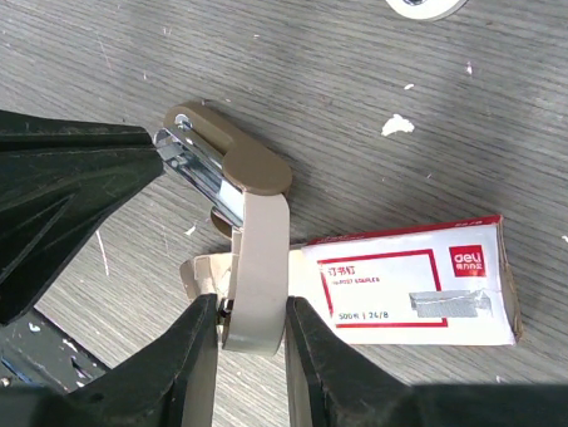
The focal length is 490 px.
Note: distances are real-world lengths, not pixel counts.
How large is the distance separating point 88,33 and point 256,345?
17.7 cm

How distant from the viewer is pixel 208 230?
0.22 meters

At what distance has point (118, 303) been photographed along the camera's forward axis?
0.27 m

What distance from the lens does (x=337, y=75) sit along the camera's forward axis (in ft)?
0.57

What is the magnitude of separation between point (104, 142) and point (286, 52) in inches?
2.84

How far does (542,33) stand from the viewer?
14.1 centimetres

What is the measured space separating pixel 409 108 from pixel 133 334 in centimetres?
19.0

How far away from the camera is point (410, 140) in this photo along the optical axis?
0.543ft

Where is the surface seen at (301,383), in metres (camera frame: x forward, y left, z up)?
(0.095, -0.003, -0.033)

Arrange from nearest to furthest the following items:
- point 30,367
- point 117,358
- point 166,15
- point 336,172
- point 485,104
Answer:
point 485,104 < point 336,172 < point 166,15 < point 117,358 < point 30,367

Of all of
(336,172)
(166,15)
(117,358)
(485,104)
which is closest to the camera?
(485,104)

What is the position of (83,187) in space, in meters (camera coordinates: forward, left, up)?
(0.154, 0.064, 0.008)

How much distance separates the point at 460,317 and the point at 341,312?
0.04 meters

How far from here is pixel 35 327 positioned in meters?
0.32

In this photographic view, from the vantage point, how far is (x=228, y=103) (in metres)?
0.20

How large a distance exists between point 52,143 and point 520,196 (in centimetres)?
14.2

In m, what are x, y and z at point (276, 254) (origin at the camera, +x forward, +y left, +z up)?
(0.148, 0.002, -0.012)

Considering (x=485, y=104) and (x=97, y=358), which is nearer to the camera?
(x=485, y=104)

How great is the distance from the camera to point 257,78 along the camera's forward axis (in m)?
0.19

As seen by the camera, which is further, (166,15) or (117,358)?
(117,358)

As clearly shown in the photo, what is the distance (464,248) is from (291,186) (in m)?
0.07

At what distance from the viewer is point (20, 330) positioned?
13.09 inches

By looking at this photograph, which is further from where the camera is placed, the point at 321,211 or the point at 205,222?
the point at 205,222
